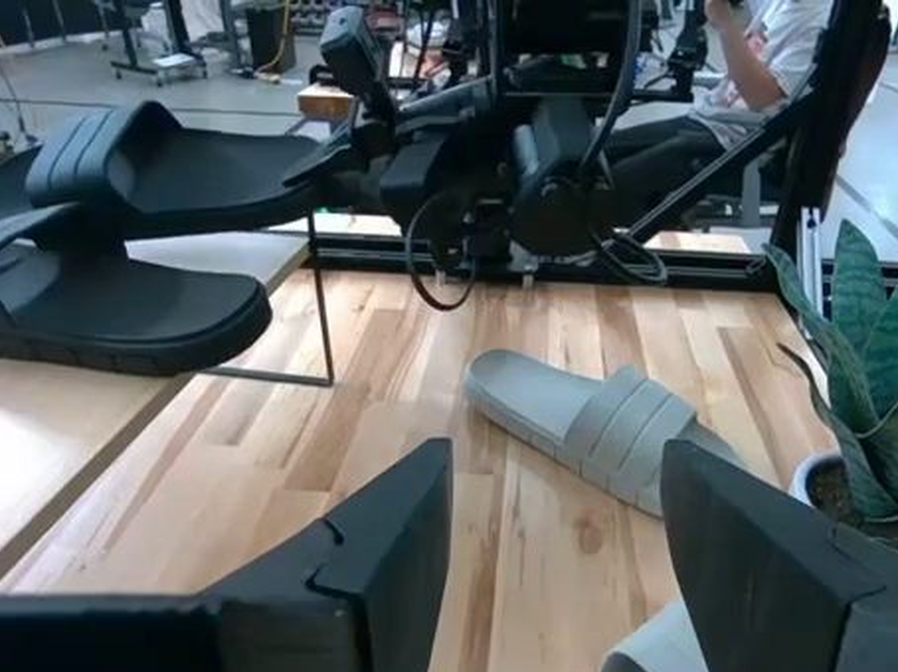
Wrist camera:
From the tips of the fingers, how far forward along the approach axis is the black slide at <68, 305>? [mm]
265
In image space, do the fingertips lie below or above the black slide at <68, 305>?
below
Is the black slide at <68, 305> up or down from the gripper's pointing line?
down
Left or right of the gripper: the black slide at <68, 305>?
left
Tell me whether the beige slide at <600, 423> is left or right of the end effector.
right
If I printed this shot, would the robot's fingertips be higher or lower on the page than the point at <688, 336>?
lower
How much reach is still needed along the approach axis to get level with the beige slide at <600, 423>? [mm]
350
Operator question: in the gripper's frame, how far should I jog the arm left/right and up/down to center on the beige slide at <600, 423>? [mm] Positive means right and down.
57, 157
